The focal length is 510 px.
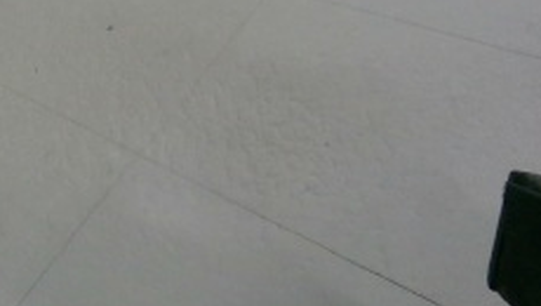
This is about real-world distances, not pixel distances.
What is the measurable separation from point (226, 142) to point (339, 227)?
0.047m

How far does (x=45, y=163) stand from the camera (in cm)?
17.1

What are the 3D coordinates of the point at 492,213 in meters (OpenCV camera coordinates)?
(0.061, 0.017, 0.153)

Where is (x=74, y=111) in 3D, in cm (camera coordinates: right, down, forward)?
(-7.4, -1.6, 18.4)

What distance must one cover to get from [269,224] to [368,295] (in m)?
0.034

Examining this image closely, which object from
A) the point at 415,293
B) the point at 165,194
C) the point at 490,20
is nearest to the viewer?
the point at 415,293

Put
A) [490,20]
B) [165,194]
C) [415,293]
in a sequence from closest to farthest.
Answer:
1. [415,293]
2. [165,194]
3. [490,20]

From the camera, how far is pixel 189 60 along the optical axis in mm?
194

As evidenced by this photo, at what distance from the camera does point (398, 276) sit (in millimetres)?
144

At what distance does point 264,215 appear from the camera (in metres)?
0.156

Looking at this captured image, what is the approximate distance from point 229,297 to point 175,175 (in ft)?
0.147

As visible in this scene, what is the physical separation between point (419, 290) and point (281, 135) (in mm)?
63

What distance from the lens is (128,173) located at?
0.167 metres

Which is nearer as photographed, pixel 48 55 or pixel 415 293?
pixel 415 293

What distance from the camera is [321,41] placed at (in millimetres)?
194

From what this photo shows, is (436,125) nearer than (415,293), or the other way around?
(415,293)

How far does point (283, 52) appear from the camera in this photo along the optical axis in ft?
0.631

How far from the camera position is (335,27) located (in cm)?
19.7

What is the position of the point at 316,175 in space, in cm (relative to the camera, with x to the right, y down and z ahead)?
(1.4, 0.7, 16.3)

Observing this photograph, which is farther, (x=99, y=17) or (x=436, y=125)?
(x=99, y=17)

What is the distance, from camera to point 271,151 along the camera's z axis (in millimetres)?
169

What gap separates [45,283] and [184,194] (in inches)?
2.00
